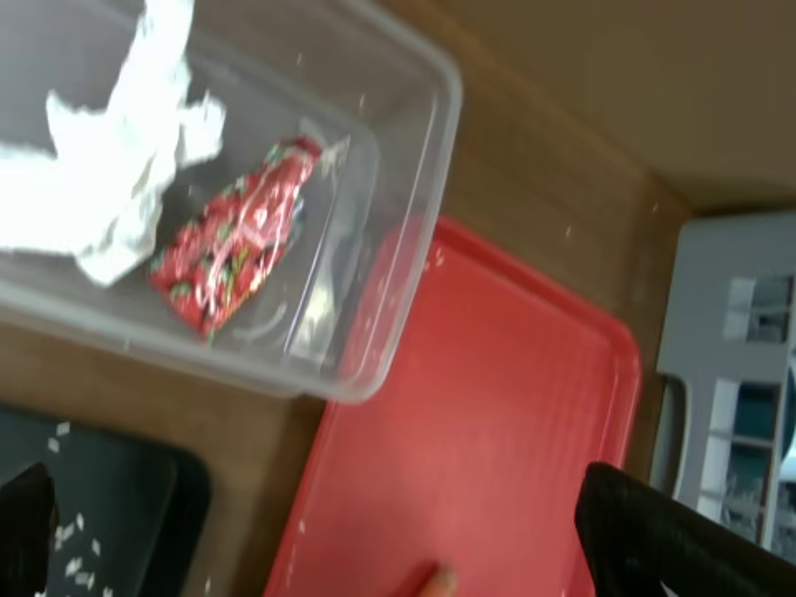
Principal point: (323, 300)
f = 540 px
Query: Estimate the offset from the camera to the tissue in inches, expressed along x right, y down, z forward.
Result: [-4.0, -2.5, 9.8]
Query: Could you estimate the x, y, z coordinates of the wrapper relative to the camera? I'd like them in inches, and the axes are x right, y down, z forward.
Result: [-1.9, -1.2, 12.4]
